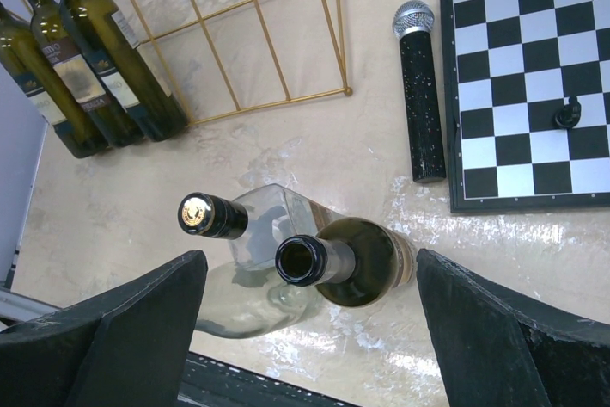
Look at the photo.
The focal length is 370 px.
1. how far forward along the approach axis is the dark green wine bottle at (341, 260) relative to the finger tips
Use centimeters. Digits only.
5.3
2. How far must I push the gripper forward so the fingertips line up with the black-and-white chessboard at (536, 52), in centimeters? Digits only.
33.9
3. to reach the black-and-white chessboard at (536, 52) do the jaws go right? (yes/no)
Yes.
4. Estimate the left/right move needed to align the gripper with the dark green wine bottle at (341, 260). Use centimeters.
right: 2.0
